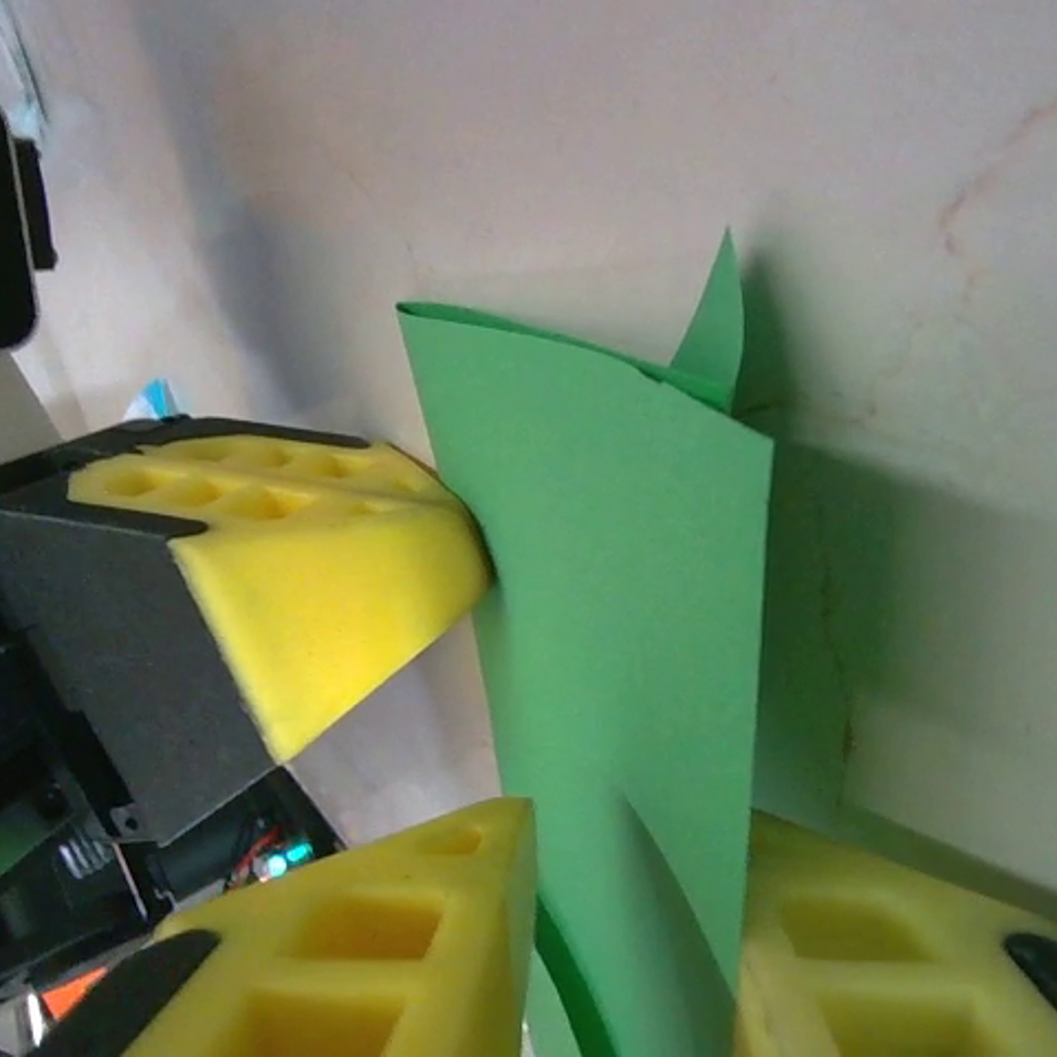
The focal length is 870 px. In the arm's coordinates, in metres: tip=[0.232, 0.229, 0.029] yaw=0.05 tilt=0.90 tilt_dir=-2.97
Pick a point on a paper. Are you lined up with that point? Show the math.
Paper: pixel (615, 573)
Where the gripper would land if lowered straight down: (638, 820)
Gap right in the image ≈ -0.007 m
Gap up in the image ≈ 0.028 m
Image right, in the arm's axes = (cos(yaw), sin(yaw)) = (cos(0.05), sin(0.05)) = (0.999, 0.050)
Image up, in the arm's axes = (-sin(yaw), cos(yaw)) = (-0.050, 0.999)
Move = gap right * image right + gap up * image up = -0.007 * (0.999, 0.050) + 0.028 * (-0.050, 0.999) = (-0.008, 0.028) m
Target = tip + move = (0.232, 0.229) + (-0.008, 0.028) = (0.224, 0.257) m
Distance to move = sqrt((-0.008)^2 + 0.028^2) = 0.029 m
Lined up (within 0.02 m)? 0.029 >= 0.02, so no
